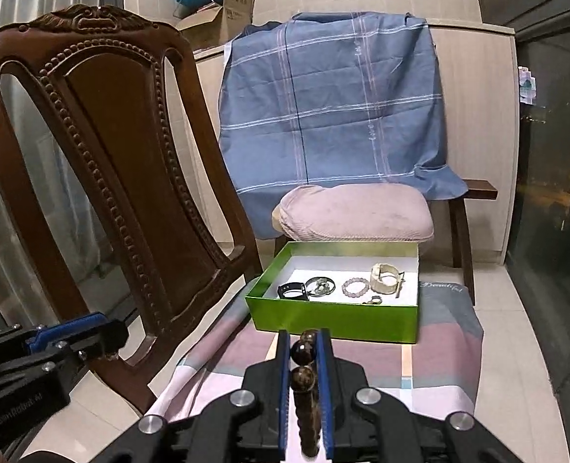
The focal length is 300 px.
depth at pixel column 247, row 206: 122.5 cm.
depth at pixel column 277, row 320: 48.3 cm.
which farther pixel column 347, row 401 or pixel column 557, row 281: Pixel column 557, row 281.
viewer distance to pixel column 466, row 193: 93.7 cm.
pixel column 345, row 36 depth (from camera): 102.9 cm.
real distance pixel column 347, row 401 to pixel column 466, row 193: 108.2 cm.
